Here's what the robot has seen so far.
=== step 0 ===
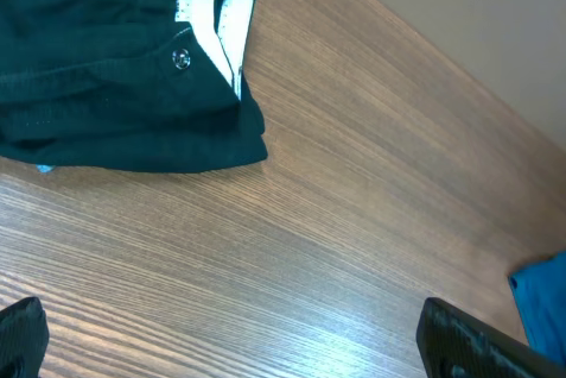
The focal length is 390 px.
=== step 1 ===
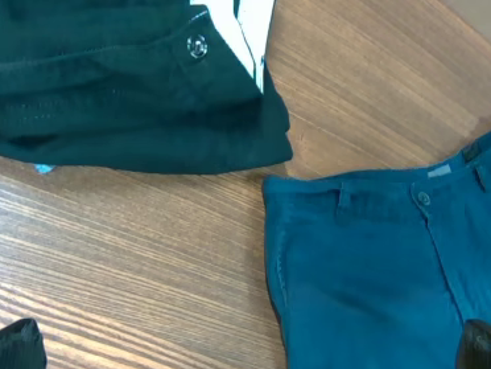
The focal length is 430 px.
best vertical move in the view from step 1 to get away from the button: down
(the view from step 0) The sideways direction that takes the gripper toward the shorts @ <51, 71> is left.
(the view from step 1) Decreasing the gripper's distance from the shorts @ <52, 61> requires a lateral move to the left.
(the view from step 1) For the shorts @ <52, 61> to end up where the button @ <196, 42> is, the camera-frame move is 2.8 inches right, 1.0 inches up and 1.9 inches forward.
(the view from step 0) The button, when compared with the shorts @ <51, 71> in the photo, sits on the right.
